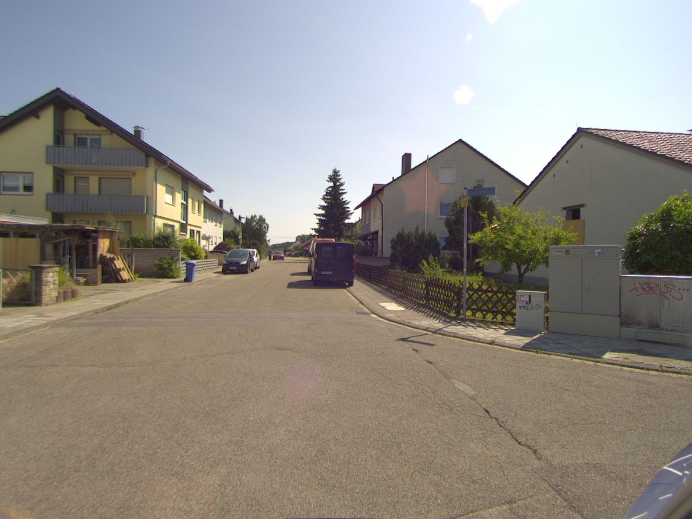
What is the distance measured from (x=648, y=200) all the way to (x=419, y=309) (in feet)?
28.1

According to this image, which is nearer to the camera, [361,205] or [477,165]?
[477,165]

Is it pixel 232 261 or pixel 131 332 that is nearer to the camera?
pixel 131 332

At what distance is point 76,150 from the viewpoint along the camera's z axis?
25.6 metres

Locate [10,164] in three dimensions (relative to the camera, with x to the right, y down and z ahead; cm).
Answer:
(-2069, -564, 2571)

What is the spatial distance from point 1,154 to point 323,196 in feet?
141

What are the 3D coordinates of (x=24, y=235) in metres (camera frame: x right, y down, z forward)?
(-12.78, -0.92, 16.61)

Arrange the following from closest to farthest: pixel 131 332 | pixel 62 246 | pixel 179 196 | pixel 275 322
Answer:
1. pixel 131 332
2. pixel 275 322
3. pixel 62 246
4. pixel 179 196

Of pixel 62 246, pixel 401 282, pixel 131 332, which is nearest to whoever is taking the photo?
pixel 131 332

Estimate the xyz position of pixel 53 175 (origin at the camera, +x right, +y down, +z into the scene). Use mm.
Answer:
(-18218, -5037, 26102)

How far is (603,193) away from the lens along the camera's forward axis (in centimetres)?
1554

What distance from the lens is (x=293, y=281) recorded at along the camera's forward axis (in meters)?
20.1

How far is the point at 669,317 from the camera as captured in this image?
7.22 meters

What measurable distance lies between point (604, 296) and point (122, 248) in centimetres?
2203

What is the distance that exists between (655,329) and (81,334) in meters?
9.75

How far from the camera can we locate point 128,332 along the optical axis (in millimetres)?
7654

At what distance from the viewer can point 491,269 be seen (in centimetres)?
2376

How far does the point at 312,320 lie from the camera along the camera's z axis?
9.24m

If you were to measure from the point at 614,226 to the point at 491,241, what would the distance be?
591 centimetres

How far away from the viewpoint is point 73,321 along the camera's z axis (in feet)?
28.8

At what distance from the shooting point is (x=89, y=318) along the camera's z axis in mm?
9180

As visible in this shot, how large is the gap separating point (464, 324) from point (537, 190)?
43.1 feet

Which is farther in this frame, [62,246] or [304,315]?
[62,246]
